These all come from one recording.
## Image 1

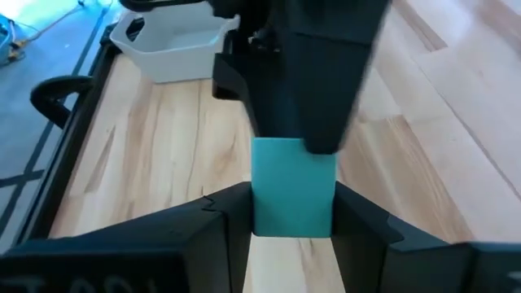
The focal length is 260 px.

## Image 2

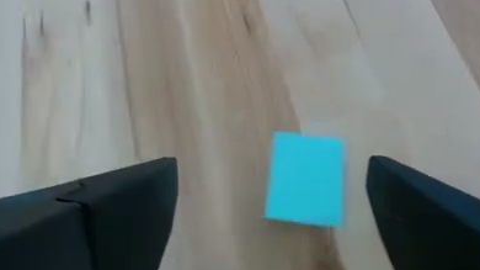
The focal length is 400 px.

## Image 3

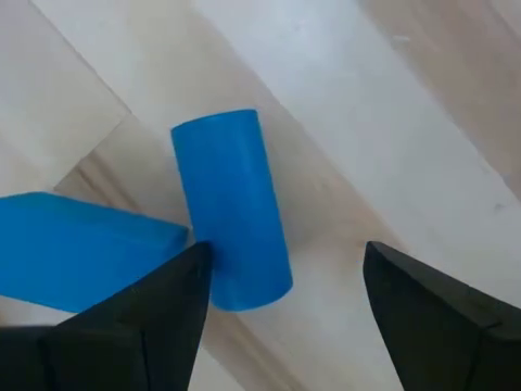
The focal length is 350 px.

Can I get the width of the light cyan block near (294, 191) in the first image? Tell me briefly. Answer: Looks like 2.9 centimeters.
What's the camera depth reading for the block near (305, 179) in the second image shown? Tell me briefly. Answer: Maybe 15.8 centimeters.
